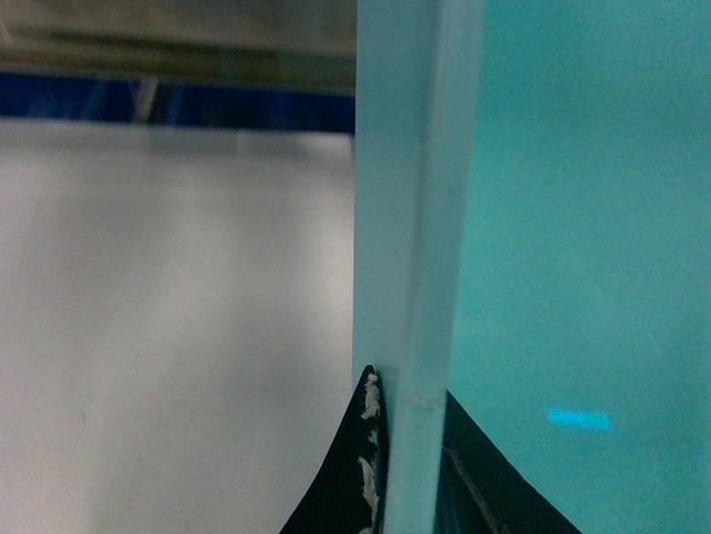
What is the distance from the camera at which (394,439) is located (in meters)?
0.075

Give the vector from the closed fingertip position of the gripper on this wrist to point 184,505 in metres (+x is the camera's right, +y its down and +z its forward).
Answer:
(-0.114, 0.114, 0.163)

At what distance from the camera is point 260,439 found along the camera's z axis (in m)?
0.289

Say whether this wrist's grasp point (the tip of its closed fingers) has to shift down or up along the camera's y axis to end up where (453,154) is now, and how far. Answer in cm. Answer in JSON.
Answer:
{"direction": "up", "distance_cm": 4.1}

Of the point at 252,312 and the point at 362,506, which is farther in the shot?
the point at 252,312

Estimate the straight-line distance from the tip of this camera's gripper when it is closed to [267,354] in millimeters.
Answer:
238

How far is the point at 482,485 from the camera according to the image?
0.216 ft

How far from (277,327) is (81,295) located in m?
0.147

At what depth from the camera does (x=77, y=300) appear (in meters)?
0.328

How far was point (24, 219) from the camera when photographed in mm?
359

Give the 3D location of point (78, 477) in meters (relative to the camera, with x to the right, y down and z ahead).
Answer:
(-0.169, 0.121, 0.264)

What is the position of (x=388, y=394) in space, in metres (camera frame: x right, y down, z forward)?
(0.005, 0.022, 0.081)

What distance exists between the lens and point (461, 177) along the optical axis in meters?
0.068

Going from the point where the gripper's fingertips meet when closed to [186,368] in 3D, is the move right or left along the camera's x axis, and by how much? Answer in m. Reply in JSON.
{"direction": "left", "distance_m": 0.131}

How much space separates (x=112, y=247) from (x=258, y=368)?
16.0 centimetres

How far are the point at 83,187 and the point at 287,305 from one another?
8.31 inches

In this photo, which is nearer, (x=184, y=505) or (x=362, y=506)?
(x=362, y=506)

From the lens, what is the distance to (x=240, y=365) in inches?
12.46

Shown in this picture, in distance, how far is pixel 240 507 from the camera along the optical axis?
26.7cm

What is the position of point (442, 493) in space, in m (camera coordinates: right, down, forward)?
(0.015, 0.040, 0.081)

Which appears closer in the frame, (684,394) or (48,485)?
(684,394)

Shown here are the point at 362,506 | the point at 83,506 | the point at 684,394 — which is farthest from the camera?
the point at 83,506

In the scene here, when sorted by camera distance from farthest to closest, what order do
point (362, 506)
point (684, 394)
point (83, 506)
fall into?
1. point (83, 506)
2. point (684, 394)
3. point (362, 506)

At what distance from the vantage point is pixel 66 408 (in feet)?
0.935

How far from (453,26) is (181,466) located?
29.0 centimetres

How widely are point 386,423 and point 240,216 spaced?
13.27 inches

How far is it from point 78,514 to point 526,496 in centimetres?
28.7
